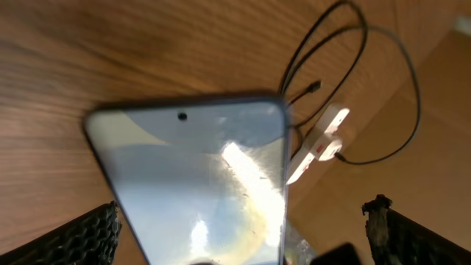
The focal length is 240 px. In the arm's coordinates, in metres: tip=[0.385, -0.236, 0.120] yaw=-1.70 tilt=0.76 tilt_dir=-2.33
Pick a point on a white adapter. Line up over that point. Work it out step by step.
White adapter: at (321, 146)
Where the gripper would land: (118, 65)
Error right in the image: about 0.280 m
Error up in the image: about -0.276 m
Image right, in the arm's axes = (cos(yaw), sin(yaw)) = (cos(-1.70), sin(-1.70)) = (-0.129, -0.992)
Image up, in the arm's axes = (-sin(yaw), cos(yaw)) = (0.992, -0.129)
Move = error right * image right + error up * image up = 0.280 * (-0.129, -0.992) + (-0.276) * (0.992, -0.129) = (-0.310, -0.242) m
Goal = tip + move = (0.385, -0.236) + (-0.310, -0.242) = (0.075, -0.478) m
Length of the move = sqrt((-0.310)^2 + (-0.242)^2) = 0.393 m
Lined up before moving (within 0.02 m)? 0.393 >= 0.02, so no
